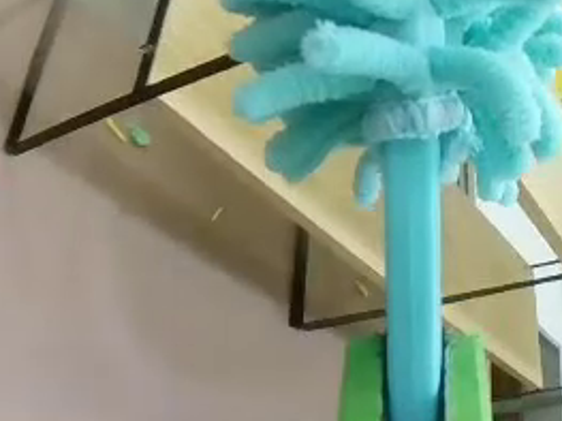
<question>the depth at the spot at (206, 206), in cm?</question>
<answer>About 79.3 cm</answer>
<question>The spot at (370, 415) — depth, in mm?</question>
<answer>About 122 mm</answer>
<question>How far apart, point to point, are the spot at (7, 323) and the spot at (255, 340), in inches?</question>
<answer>About 12.3 in</answer>
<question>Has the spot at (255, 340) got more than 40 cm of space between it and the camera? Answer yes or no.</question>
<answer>Yes</answer>
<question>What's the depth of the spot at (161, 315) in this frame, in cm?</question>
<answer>About 70.2 cm</answer>
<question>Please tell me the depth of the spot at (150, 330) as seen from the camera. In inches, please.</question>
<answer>About 27.1 in</answer>
